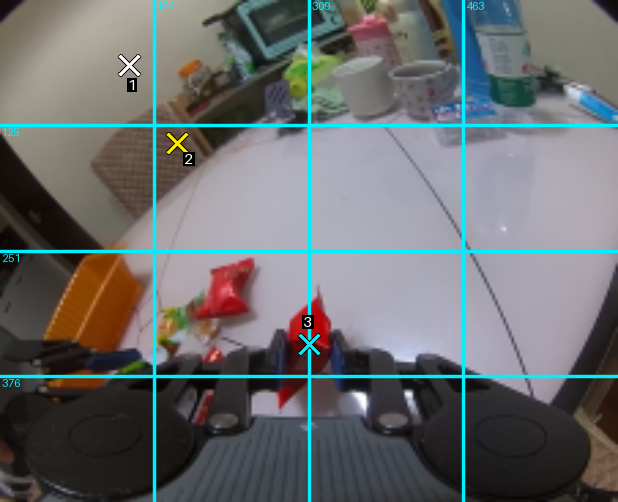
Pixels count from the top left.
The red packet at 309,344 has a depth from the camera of 4.9 inches.
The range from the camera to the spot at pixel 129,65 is 35.0 inches.
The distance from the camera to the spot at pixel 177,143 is 40.7 inches.
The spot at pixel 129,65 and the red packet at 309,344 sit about 57.9 inches from each other.
